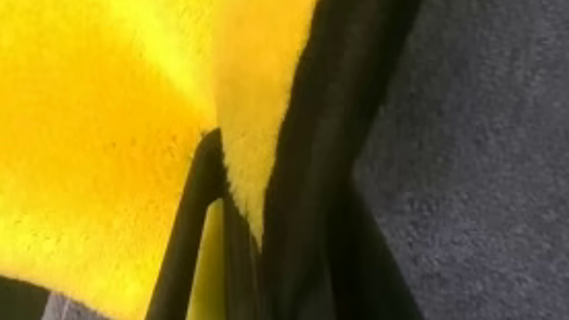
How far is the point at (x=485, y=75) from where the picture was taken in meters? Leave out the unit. 0.157
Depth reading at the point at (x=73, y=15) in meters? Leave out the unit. 0.150
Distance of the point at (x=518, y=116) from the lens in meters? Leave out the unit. 0.157
